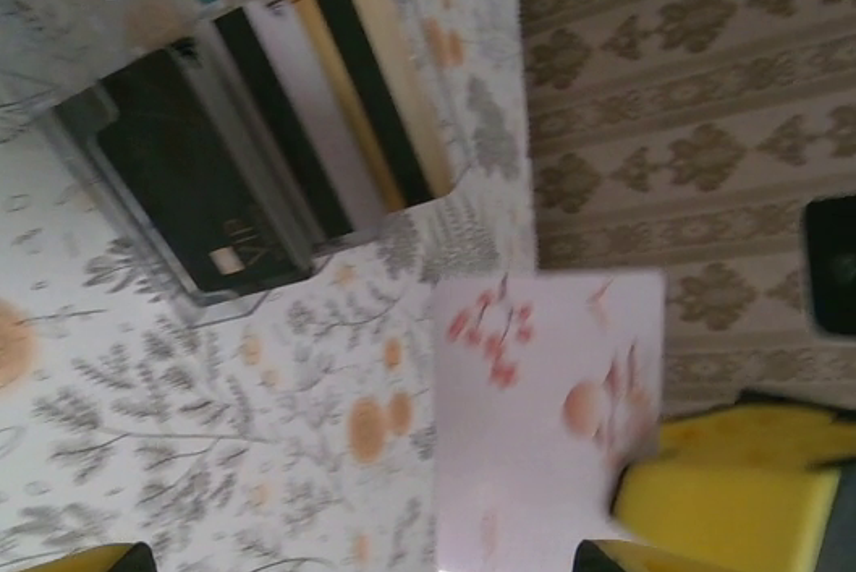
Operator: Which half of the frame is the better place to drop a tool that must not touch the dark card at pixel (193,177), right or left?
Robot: right
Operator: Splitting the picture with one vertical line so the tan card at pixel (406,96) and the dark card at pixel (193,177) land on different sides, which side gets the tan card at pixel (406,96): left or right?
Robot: right
